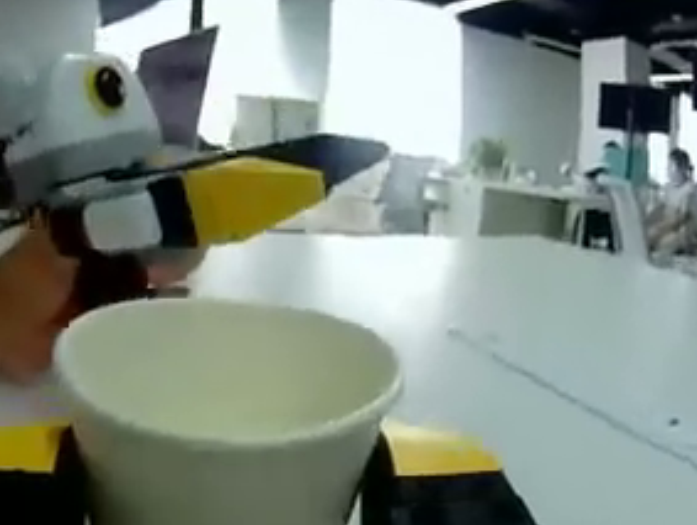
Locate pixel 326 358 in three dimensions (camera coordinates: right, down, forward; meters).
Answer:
(-0.005, 0.022, 0.122)

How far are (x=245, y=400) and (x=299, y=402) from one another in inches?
0.50

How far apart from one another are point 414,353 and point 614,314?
30.7 centimetres

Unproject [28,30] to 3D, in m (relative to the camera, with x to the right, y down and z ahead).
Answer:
(-2.815, -2.072, 3.709)

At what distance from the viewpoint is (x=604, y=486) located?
24.1 cm

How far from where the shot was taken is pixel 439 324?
19.72 inches

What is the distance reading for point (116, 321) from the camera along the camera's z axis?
101 millimetres

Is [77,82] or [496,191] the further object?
[496,191]

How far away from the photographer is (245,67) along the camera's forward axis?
4.647 metres

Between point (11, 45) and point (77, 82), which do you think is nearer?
point (77, 82)

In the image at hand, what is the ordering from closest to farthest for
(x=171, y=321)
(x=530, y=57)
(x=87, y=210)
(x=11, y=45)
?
(x=171, y=321), (x=87, y=210), (x=11, y=45), (x=530, y=57)

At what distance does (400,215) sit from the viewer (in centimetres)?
362.4

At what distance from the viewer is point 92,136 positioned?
227 mm

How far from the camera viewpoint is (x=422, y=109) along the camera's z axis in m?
5.588

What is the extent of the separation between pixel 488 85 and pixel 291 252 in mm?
5865

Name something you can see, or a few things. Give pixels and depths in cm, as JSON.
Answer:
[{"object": "single paper cup", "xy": [217, 469], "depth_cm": 6.9}]

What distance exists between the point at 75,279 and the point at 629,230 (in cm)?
210.2

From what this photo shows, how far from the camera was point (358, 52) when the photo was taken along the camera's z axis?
203.21 inches
